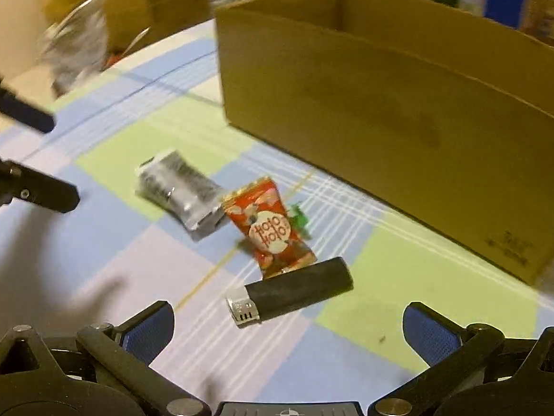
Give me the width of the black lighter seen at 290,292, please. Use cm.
2.5
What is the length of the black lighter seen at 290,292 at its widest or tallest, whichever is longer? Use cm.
8.2
